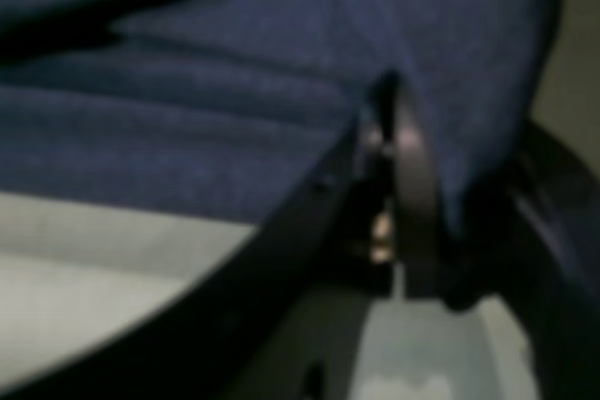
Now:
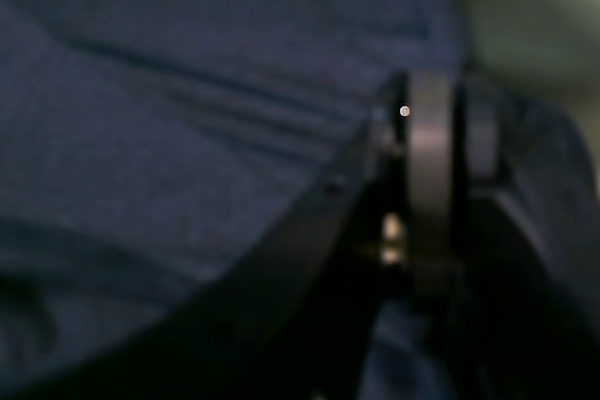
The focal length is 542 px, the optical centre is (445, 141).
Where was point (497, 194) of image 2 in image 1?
on the gripper
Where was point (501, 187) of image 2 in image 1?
on the gripper
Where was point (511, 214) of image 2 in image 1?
on the gripper
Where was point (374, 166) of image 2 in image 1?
on the gripper
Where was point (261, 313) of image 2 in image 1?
on the gripper
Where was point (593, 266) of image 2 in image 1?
on the gripper
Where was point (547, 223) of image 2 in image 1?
on the gripper
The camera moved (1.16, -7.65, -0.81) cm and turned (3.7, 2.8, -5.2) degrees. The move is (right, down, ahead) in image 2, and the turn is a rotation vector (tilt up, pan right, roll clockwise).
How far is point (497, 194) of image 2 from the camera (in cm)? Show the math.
Same point in image 1: it moves with the camera, so can't triangulate
Depth by eye ≈ 8.6 cm
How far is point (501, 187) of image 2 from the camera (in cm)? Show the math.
Same point in image 1: it moves with the camera, so can't triangulate
Depth by eye ≈ 8.7 cm
